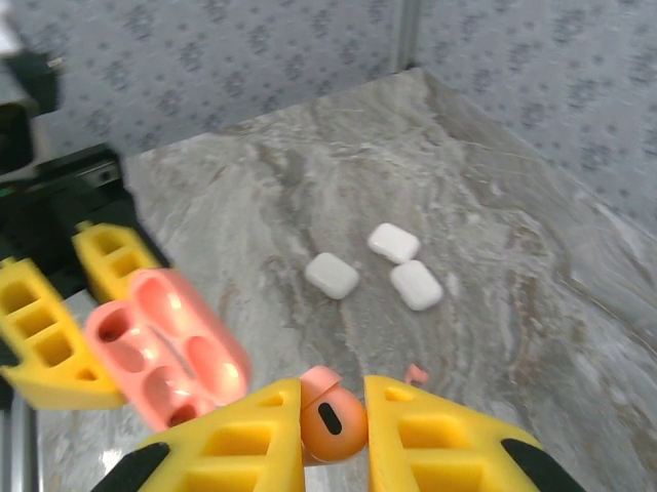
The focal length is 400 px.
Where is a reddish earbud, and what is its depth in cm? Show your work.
Pixel: (331, 415)
Endpoints: (327, 368), (338, 460)
Span in pixels = √((338 − 327)² + (460 − 368)²) = 93 px
Physical span ≈ 1.9 cm
Depth = focal length × physical span ÷ span in pixels = 400 × 1.9 ÷ 93 = 8.2 cm
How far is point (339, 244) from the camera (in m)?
0.510
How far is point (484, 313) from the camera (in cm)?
44.2
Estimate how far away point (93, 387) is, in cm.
14.1
